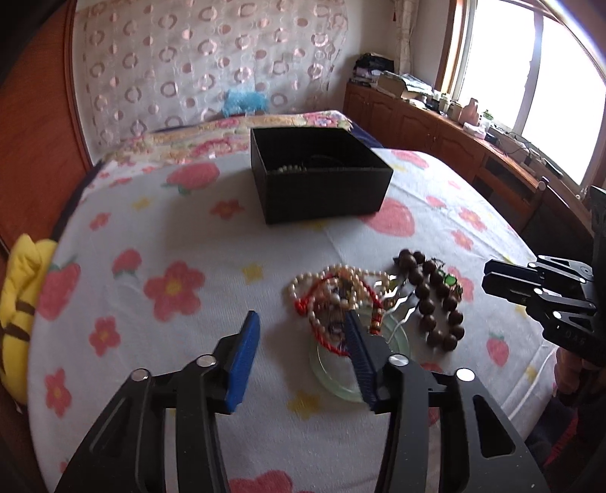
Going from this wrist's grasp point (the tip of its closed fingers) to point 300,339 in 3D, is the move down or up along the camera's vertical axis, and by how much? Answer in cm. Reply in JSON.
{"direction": "down", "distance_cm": 1.9}

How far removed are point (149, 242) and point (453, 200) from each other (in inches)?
15.88

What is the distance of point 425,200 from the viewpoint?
0.929 feet

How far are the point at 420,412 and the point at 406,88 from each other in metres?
1.840

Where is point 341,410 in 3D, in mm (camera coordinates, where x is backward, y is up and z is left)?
(-118, -92, -23)

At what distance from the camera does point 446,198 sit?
0.298m

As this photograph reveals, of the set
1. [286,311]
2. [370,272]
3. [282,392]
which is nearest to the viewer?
[282,392]

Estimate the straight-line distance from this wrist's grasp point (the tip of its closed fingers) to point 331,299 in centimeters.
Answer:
2.6

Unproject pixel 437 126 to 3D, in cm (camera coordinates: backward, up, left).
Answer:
(-112.0, 83.1, -85.1)

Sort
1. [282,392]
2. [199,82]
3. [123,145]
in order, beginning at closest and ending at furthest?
[282,392], [123,145], [199,82]

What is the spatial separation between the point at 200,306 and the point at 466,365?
0.693 ft

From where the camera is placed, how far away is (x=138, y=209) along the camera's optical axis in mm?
220

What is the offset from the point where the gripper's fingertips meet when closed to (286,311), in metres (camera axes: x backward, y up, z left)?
(-0.031, -0.003, 0.011)

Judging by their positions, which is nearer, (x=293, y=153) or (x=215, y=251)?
(x=215, y=251)

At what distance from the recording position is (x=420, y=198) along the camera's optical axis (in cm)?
28.5

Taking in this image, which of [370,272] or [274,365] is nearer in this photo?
[274,365]

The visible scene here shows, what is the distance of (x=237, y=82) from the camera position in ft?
4.825

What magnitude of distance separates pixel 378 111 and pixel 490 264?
191.0cm

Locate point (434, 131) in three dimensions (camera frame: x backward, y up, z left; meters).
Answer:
(-1.151, 0.805, -0.844)

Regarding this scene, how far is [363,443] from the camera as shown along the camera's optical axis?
103 millimetres

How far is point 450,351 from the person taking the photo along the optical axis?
0.146 metres

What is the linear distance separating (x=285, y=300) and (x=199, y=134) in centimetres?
121.7

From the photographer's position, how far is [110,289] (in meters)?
0.151

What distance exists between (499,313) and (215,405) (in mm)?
255

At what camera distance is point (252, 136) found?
0.782 feet

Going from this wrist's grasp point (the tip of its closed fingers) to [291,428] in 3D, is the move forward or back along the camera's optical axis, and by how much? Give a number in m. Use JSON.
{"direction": "back", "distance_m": 0.022}

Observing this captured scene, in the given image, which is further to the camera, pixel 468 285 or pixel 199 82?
pixel 199 82
